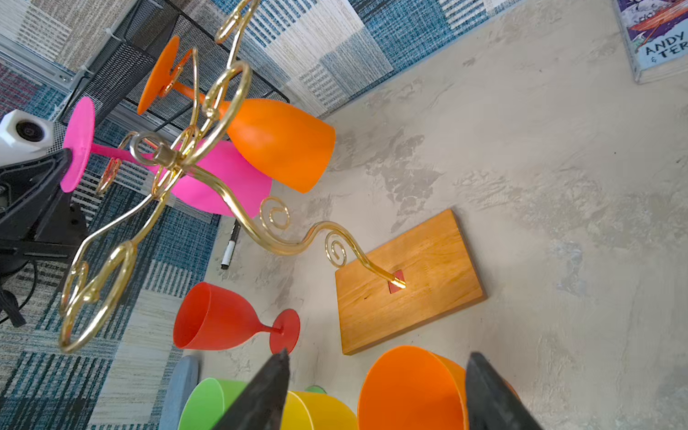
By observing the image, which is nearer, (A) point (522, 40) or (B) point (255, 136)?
(B) point (255, 136)

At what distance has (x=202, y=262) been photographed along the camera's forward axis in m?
0.938

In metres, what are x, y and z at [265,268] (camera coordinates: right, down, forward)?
(-0.163, 0.105, 0.682)

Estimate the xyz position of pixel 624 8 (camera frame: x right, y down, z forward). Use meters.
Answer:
(0.363, -0.251, 0.351)

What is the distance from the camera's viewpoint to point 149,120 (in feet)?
2.778

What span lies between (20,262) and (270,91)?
0.507 m

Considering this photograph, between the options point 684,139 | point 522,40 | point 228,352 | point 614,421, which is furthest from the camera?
point 228,352

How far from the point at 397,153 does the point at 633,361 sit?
408mm

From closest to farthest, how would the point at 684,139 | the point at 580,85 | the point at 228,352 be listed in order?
the point at 684,139 → the point at 580,85 → the point at 228,352

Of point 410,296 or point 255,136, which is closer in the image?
point 255,136

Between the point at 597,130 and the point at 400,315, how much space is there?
0.326 meters

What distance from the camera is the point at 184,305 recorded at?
0.489m

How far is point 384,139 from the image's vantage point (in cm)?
59.0

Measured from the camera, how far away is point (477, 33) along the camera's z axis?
536 mm

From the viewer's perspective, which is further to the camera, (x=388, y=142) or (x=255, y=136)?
(x=388, y=142)

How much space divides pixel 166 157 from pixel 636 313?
0.419 metres

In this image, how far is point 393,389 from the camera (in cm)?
25.2

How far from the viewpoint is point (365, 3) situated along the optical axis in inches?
22.38

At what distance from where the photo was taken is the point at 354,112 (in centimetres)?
69.3

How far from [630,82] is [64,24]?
986mm

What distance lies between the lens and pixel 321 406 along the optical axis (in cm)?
28.4

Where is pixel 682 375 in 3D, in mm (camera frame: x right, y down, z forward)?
(282, 126, 234)

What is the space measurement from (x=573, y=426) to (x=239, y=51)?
31.17 inches
